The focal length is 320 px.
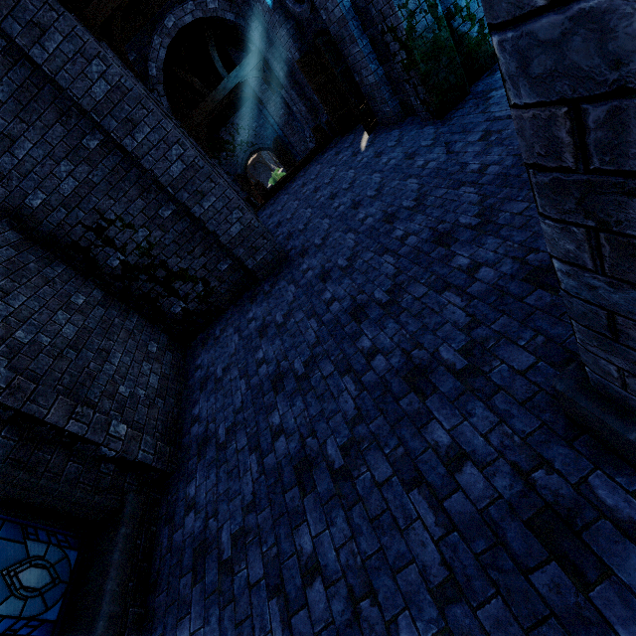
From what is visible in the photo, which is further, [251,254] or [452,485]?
[251,254]

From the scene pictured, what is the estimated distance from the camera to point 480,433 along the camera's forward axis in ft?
8.11

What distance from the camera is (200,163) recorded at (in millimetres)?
5949

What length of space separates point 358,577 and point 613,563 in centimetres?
157

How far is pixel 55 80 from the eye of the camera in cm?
512

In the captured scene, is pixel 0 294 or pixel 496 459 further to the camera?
pixel 0 294

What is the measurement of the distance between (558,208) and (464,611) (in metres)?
2.30

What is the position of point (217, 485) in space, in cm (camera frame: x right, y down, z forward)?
(-126, 209, 396)

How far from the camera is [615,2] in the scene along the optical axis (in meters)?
0.58

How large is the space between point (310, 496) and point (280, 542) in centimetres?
47

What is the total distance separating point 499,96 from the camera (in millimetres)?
5902

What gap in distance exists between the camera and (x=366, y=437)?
308cm

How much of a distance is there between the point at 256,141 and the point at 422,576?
24710mm

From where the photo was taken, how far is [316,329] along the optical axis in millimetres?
4773

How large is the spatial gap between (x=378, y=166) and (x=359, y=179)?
20.3 inches

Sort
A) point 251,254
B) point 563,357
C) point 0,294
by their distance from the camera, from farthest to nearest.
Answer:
1. point 251,254
2. point 0,294
3. point 563,357

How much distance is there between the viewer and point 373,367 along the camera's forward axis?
3.60 meters

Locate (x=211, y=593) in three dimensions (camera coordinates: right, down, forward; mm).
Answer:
(-1025, 2646, 3051)

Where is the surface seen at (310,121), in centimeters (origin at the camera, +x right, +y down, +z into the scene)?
(-33, -878, 1422)

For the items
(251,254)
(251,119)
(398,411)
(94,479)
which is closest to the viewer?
(398,411)

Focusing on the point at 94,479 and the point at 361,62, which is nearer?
the point at 94,479

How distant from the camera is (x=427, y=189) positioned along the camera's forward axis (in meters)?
5.36

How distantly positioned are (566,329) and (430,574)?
82.6 inches
